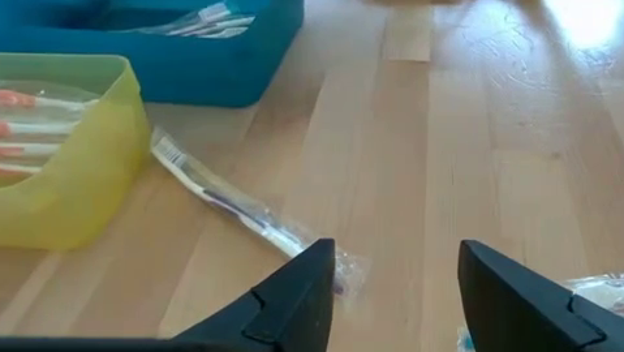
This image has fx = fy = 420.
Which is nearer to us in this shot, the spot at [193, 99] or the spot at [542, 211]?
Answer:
the spot at [542, 211]
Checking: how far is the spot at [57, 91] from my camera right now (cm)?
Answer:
32.0 cm
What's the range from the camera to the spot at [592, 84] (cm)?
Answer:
33.4 cm
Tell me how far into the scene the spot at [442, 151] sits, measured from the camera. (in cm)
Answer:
30.0 cm
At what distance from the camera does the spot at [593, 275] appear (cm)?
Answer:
21.8 cm
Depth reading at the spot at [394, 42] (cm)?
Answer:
41.2 cm
